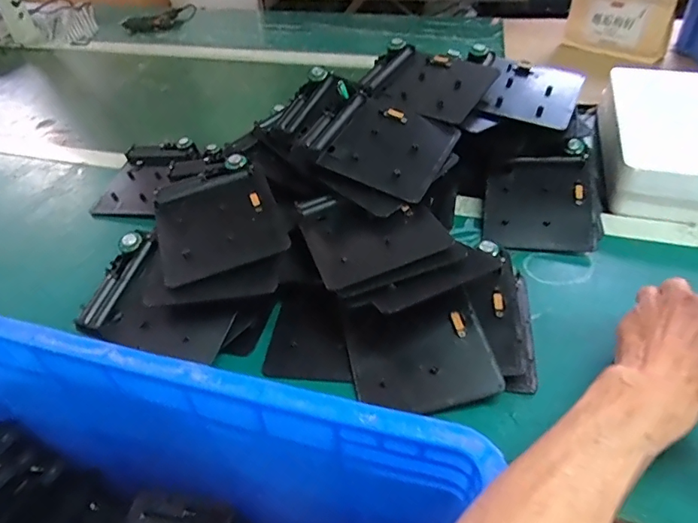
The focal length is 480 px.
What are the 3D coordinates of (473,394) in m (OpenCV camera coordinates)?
(0.095, 0.102, 0.369)

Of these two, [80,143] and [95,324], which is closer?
[95,324]

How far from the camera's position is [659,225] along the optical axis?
1.688 feet

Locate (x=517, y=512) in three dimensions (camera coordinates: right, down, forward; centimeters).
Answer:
(7.6, 11.3, 21.7)

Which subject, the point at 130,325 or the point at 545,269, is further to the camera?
the point at 545,269

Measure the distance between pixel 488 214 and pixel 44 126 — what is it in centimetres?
77.0

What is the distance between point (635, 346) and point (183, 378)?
0.309m

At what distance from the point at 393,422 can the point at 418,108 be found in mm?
323

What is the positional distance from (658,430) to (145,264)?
1.351 ft

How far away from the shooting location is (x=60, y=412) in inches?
18.24

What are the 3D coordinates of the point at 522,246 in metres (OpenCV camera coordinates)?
(0.180, -0.016, 0.502)

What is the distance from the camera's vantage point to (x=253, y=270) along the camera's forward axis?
41.7 centimetres

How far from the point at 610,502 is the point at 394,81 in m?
0.442

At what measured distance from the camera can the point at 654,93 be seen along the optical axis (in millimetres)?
660

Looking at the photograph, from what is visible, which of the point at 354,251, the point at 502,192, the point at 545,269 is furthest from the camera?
the point at 502,192

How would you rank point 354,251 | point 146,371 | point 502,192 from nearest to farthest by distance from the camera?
1. point 146,371
2. point 354,251
3. point 502,192

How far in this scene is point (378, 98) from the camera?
1.675ft

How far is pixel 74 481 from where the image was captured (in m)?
0.531

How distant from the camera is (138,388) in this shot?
0.369 m

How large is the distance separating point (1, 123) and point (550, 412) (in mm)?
980

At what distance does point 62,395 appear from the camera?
435 millimetres

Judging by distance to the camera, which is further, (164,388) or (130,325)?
(130,325)

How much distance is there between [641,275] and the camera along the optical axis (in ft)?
1.528
